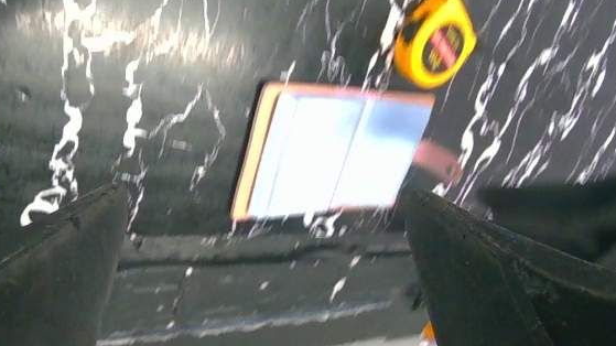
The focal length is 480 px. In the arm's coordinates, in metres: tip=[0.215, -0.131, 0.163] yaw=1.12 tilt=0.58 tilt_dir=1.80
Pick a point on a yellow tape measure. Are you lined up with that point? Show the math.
Yellow tape measure: at (433, 44)
Going straight down, the gripper lands at: (146, 52)
Error right in the image: about 0.193 m
Error up in the image: about -0.018 m
Image right, in the arm's axes = (cos(yaw), sin(yaw)) = (cos(1.12), sin(1.12)) = (0.436, 0.900)
Image up, in the arm's axes = (-sin(yaw), cos(yaw)) = (-0.900, 0.436)
Move = error right * image right + error up * image up = 0.193 * (0.436, 0.900) + (-0.018) * (-0.900, 0.436) = (0.100, 0.166) m
Goal = tip + move = (0.215, -0.131) + (0.100, 0.166) = (0.315, 0.035) m
Distance to move = sqrt(0.100^2 + 0.166^2) = 0.194 m
Lined up (within 0.02 m)? 0.194 >= 0.02, so no
